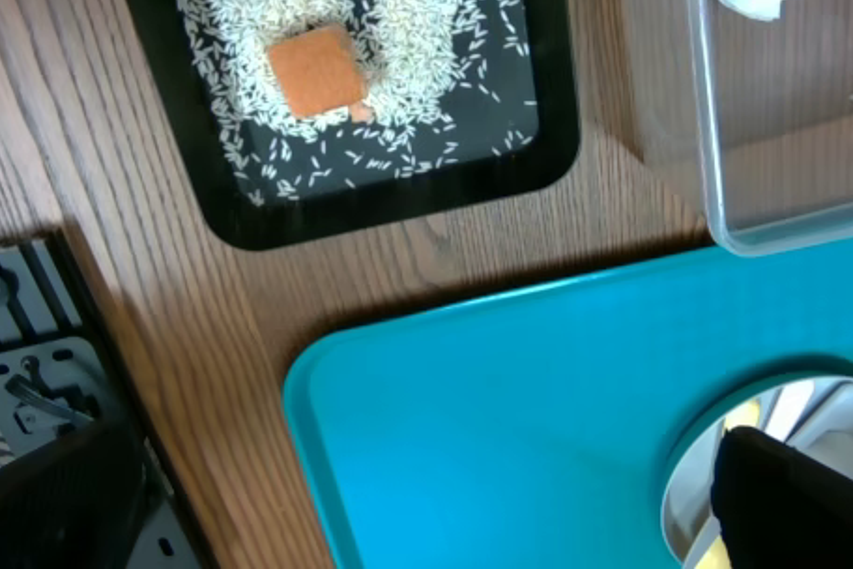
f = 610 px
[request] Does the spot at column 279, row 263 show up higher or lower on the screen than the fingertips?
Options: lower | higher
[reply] higher
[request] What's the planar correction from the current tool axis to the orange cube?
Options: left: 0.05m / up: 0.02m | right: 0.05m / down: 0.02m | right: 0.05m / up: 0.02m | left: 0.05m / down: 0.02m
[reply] left: 0.05m / up: 0.02m
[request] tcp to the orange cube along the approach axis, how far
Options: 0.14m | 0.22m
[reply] 0.22m
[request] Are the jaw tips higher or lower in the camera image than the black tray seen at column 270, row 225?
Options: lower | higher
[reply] lower
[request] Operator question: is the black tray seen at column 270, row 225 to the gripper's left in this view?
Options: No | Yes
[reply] Yes
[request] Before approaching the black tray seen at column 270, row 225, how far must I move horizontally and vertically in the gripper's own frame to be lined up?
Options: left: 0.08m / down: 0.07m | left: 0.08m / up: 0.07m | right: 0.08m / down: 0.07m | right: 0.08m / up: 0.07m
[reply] left: 0.08m / down: 0.07m
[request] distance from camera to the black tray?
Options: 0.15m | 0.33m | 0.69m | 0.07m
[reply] 0.33m
